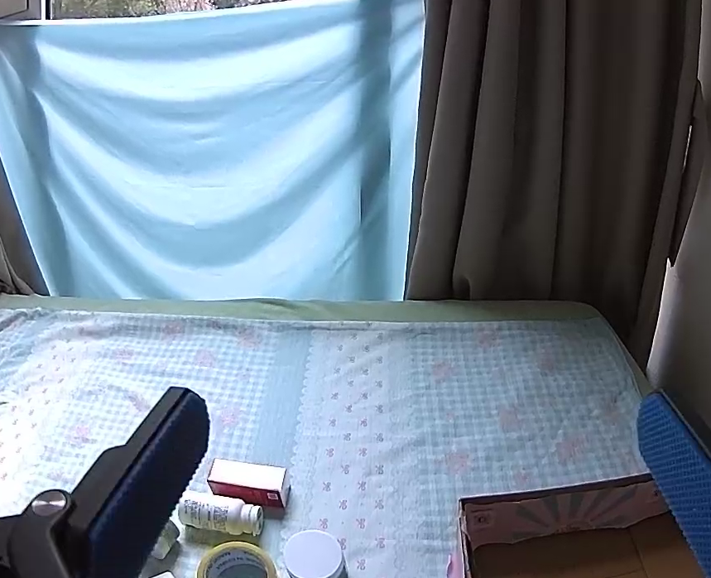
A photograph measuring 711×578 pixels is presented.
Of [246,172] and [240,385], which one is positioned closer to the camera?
[240,385]

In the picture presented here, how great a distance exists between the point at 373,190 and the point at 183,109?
1.628ft

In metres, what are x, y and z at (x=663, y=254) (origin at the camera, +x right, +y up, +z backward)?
(0.622, 0.062, -0.897)

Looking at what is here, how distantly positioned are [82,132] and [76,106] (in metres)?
0.07

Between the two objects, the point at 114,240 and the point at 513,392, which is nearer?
the point at 513,392

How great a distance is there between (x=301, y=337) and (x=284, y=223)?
375 millimetres

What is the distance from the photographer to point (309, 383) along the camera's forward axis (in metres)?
0.85

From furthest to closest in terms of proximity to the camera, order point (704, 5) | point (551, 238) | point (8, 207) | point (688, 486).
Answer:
point (8, 207)
point (551, 238)
point (704, 5)
point (688, 486)

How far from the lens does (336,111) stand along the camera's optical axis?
108.8 cm

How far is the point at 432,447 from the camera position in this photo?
0.71m

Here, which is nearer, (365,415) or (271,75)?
(365,415)

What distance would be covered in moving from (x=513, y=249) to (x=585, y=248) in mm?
164

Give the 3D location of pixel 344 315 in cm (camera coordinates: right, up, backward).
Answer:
(-2.1, -5.1, -100.5)

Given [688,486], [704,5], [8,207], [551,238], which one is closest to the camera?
[688,486]

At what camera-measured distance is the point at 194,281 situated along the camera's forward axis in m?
1.31

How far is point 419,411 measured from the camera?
2.545 ft

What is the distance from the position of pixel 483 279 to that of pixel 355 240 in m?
0.35

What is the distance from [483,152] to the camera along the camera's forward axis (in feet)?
2.97

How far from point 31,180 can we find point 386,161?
38.98 inches

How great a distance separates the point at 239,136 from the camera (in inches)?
44.22

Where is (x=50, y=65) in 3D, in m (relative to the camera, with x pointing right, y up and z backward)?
(-0.805, 0.541, -1.044)

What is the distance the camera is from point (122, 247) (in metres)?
1.28

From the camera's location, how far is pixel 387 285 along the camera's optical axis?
4.147 ft
